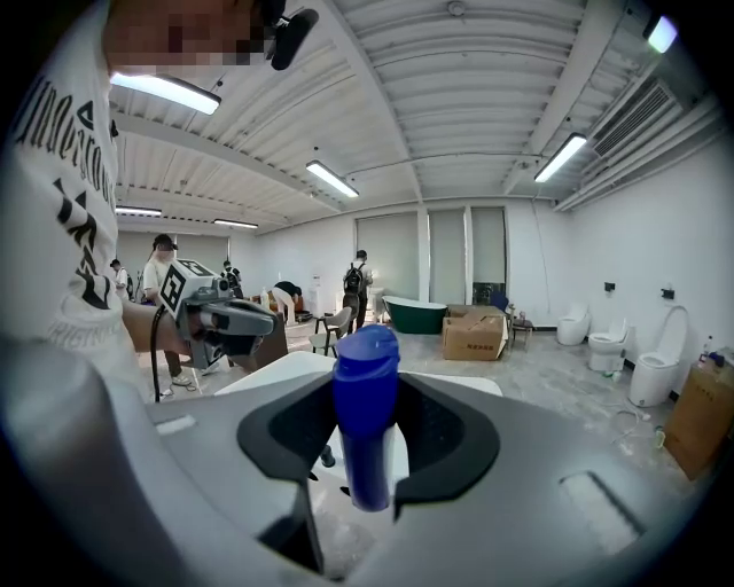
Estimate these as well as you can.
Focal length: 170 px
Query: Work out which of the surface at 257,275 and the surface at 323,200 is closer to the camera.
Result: surface at 323,200
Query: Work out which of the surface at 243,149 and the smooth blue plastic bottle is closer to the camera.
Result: smooth blue plastic bottle
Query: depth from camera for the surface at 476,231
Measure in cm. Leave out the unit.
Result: 324
